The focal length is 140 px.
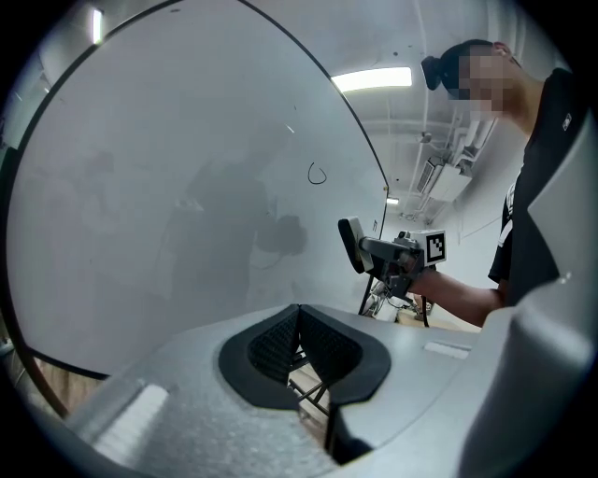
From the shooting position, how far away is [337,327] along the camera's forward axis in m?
0.07

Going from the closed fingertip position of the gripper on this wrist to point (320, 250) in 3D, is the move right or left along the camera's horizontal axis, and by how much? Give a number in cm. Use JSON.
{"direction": "right", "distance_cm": 5.4}

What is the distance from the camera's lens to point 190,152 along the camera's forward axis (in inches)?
6.38

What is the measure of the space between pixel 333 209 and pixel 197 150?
0.37 metres

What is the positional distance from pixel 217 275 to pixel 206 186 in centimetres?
14.9

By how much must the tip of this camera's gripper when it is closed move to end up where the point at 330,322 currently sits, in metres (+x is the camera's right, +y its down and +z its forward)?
(0.010, -0.002, -0.033)

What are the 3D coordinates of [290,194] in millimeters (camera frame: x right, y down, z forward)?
(-22, -95, 305)

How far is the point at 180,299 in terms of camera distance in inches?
6.96

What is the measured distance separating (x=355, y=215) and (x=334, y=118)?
368 mm

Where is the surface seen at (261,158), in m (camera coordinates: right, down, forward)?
(-0.074, -0.152, 0.244)

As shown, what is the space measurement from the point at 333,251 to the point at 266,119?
41.0cm

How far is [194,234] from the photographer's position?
188mm

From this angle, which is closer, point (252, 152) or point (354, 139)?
point (252, 152)

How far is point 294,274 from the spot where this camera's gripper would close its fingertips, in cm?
24.3

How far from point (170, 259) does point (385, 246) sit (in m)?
0.35

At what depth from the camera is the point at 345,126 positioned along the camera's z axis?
1.420 ft

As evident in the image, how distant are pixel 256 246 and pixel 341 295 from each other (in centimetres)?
45.5

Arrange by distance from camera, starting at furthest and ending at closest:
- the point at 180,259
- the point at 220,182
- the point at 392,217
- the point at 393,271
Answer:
the point at 392,217
the point at 393,271
the point at 220,182
the point at 180,259

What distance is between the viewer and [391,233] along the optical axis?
4172 millimetres

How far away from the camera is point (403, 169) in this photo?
263.5 cm

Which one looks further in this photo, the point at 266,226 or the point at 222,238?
the point at 266,226

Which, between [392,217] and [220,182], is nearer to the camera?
[220,182]

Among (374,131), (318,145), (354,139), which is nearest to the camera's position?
(318,145)

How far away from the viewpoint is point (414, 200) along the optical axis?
3131mm

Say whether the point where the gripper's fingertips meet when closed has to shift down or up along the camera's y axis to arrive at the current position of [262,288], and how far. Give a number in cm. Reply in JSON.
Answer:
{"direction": "down", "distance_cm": 5.5}

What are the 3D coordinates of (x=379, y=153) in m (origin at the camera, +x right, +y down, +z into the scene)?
(1.701, -1.790, 2.513)

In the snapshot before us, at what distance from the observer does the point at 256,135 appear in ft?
0.75
